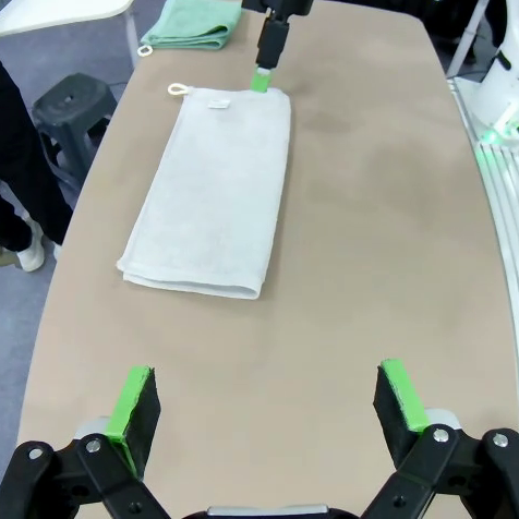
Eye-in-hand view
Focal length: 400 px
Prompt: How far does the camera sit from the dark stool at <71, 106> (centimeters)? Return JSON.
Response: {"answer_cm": 124.3}

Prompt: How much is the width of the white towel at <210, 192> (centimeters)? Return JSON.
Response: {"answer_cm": 17.8}

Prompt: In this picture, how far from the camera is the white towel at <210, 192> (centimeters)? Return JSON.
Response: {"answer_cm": 51.4}

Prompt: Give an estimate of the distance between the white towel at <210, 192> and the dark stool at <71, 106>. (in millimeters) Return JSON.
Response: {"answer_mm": 1079}

